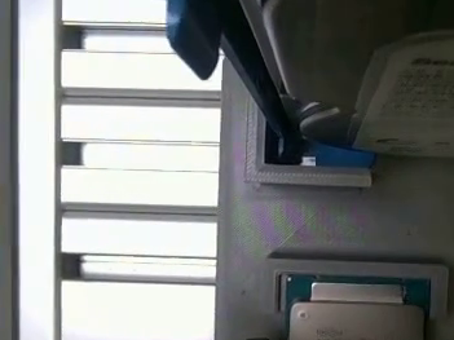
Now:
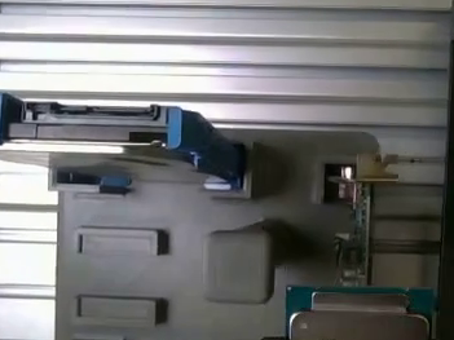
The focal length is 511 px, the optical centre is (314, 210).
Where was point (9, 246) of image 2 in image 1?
[115, 289]
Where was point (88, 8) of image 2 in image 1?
out of view
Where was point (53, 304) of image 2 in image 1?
out of view
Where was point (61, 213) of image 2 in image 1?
[227, 226]
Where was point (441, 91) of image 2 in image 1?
out of view
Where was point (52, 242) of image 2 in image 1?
[201, 281]
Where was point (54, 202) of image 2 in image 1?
[208, 201]
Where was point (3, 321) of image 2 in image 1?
out of view
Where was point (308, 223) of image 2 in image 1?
out of view
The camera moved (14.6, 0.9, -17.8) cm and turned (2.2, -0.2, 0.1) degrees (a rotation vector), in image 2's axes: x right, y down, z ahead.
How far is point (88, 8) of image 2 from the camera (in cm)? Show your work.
Match in image 1: out of view, so can't triangulate
Depth by eye ≈ 35.4 cm
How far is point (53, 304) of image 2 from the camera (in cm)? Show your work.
Match in image 1: out of view, so can't triangulate
Depth by eye ≈ 35.6 cm
